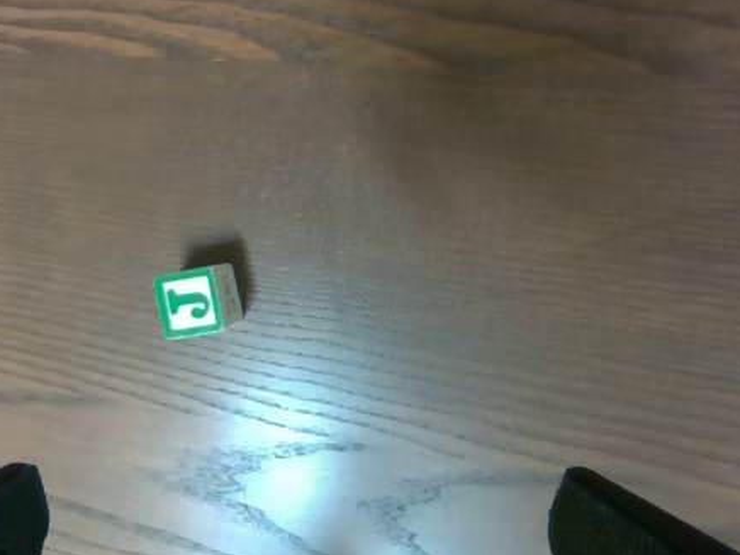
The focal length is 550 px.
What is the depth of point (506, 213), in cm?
24.8
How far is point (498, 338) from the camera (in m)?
0.255
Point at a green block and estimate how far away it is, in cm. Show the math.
Pixel: (199, 306)
Edge pixels: (160, 310), (239, 294)
Size in the image = sqrt((239 - 160)^2 + (310 - 294)^2) = 81 px
True size ≈ 3.8 cm
Distance from the camera = focal length * true size / size in the image = 550 * 3.8 / 81 = 25.8 cm
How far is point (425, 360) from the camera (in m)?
0.263
